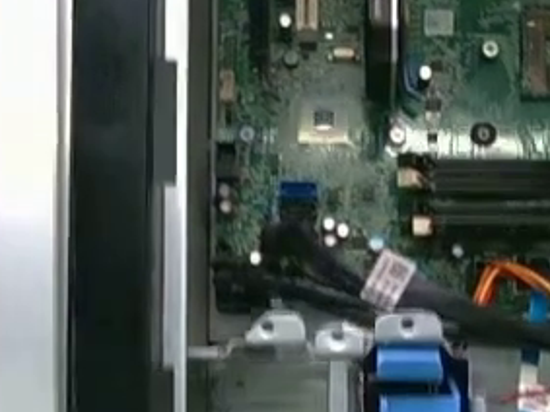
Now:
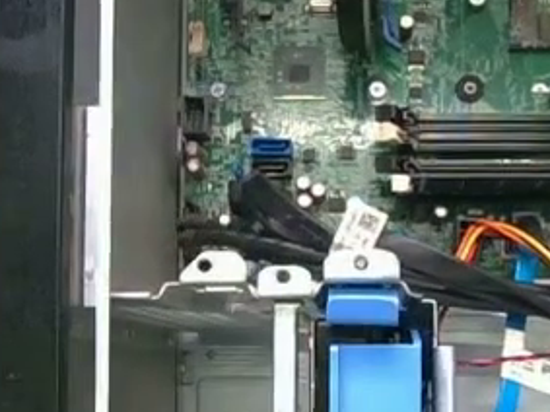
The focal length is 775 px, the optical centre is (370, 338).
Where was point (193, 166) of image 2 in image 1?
[225, 207]
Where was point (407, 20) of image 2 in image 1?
[425, 70]
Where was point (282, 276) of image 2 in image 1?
[336, 336]
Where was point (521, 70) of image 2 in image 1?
[531, 118]
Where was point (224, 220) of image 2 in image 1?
[255, 259]
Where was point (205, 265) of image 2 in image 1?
[268, 326]
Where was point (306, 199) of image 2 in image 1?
[331, 239]
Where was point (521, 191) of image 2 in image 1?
[533, 233]
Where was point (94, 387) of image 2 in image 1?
out of view
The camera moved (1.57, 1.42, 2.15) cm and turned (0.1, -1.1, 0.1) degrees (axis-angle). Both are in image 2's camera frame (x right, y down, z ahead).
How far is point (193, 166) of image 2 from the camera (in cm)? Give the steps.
Same point in image 1: (225, 207)
Lens distortion: small
Corrected for the turn = (225, 207) rotated by (-0.1, 1.1, -0.1) degrees = (240, 209)
Parallax in x = 240 - 193 = 47 px
Pixels from centre = 240 - 370 = -130 px
Depth = (focal length * move right - pixels from centre * move ahead) / parallax = (775 * 1.57 - (-130) * 2.15) / 47 = (1216.75 - (-279.5)) / 47 = 1496.25 / 47 = 31.8 cm
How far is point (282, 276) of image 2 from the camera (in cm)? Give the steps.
Same point in image 1: (336, 336)
Lens distortion: small
Corrected for the turn = (336, 336) rotated by (-0.1, 1.1, -0.1) degrees = (351, 337)
Parallax in x = 351 - 282 = 69 px
Pixels from centre = 351 - 370 = -19 px
Depth = (focal length * move right - pixels from centre * move ahead) / parallax = (775 * 1.57 - (-19) * 2.15) / 69 = (1216.75 - (-40.85)) / 69 = 1257.6 / 69 = 18.2 cm
